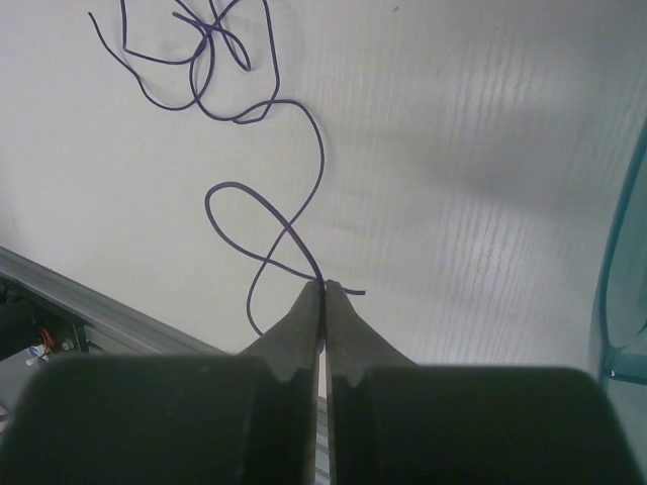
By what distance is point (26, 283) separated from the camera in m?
0.479

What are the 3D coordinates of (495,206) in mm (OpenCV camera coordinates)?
(86, -21, 198)

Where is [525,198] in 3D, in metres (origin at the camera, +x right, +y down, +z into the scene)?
(0.097, -0.024, 0.190)

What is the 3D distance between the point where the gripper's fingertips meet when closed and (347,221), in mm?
98

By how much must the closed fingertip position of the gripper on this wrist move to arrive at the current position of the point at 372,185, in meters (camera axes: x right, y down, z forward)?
(0.029, -0.053, 0.076)

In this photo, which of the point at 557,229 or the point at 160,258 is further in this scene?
the point at 160,258

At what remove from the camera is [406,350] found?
0.828ft

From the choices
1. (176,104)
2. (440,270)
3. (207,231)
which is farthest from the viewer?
(207,231)

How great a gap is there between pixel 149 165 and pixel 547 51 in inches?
10.71

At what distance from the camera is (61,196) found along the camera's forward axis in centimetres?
38.2

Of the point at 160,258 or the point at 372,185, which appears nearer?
the point at 372,185

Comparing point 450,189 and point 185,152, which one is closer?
point 450,189

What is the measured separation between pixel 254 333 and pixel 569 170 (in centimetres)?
24.2

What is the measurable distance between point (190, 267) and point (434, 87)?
231 millimetres

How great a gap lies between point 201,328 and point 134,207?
4.68 inches

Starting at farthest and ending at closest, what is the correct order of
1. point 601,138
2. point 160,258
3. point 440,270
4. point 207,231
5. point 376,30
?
1. point 160,258
2. point 207,231
3. point 440,270
4. point 376,30
5. point 601,138

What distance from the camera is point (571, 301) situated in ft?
0.643

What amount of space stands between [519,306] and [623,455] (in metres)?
0.197

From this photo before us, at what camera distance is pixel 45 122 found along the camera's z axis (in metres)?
0.351

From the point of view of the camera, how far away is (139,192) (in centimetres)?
32.3

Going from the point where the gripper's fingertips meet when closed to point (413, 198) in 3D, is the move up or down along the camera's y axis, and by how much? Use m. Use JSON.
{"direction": "up", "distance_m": 0.045}

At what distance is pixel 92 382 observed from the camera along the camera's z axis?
3.3cm

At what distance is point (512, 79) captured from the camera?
17.6cm

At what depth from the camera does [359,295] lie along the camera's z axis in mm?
255

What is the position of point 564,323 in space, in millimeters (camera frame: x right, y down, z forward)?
(124, 39, 201)

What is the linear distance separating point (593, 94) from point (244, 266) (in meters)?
0.231

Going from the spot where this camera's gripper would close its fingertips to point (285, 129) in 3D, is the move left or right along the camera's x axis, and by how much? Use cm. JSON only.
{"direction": "left", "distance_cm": 2.2}
